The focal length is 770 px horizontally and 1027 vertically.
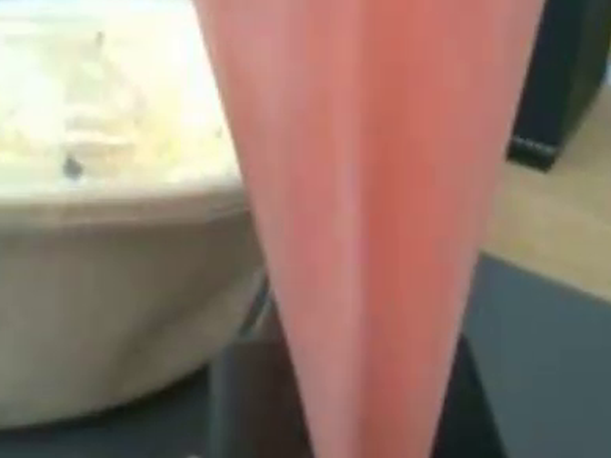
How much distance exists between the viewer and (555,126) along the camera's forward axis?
1.291ft

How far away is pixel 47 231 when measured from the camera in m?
0.168

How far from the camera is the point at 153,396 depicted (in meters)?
0.247

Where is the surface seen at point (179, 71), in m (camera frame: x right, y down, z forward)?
(-0.045, -0.042, 0.273)

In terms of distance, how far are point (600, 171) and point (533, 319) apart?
0.136m

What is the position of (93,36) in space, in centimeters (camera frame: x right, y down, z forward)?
(-7.7, -5.2, 27.7)

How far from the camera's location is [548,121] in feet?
1.288

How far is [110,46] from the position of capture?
10.90 inches

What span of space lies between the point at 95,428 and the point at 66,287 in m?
0.065

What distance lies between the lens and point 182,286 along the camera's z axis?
203mm

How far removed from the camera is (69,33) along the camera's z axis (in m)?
0.276

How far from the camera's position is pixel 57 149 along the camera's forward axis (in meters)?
0.269

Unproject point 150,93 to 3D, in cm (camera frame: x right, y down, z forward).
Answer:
(-5.6, -3.6, 27.3)

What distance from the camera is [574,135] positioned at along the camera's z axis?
0.438m
